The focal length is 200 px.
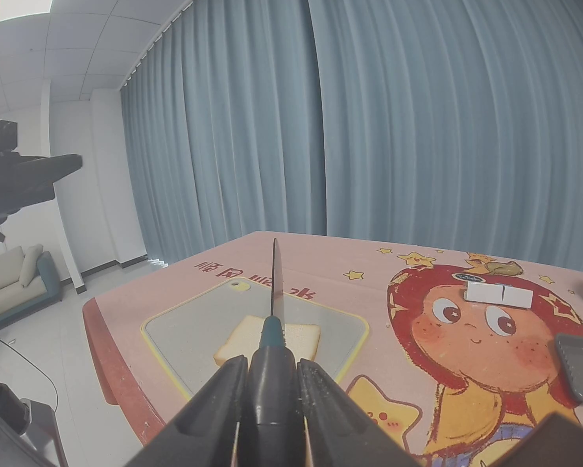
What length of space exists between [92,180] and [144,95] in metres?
1.59

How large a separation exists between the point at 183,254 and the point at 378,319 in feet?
7.52

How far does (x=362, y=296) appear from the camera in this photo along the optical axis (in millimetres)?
287

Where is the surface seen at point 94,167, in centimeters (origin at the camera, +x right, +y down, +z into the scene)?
(-296.9, -110.6, 225.7)

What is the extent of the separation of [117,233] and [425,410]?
3685 millimetres

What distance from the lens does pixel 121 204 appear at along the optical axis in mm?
2521

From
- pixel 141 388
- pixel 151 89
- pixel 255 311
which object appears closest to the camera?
pixel 141 388

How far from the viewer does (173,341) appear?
20.3 centimetres

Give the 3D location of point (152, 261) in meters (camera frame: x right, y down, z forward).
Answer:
(-2.206, 0.403, 2.788)

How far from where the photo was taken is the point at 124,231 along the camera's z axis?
2587mm

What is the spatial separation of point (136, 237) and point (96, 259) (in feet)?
2.59

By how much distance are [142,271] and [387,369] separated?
10.475ft

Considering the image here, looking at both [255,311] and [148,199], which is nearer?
[255,311]

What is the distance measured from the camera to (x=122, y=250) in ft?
8.48

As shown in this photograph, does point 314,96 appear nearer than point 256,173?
Yes

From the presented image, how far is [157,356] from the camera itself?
17.6cm

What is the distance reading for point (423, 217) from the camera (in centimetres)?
87.6

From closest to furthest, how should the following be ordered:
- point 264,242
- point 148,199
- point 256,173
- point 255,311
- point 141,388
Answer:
point 141,388 → point 255,311 → point 264,242 → point 256,173 → point 148,199

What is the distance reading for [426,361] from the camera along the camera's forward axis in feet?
0.53

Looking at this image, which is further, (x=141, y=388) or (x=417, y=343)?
(x=417, y=343)

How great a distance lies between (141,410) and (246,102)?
4.961ft

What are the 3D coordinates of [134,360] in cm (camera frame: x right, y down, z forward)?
(-18.0, 14.3, 16.8)

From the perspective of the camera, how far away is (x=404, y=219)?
0.93 m
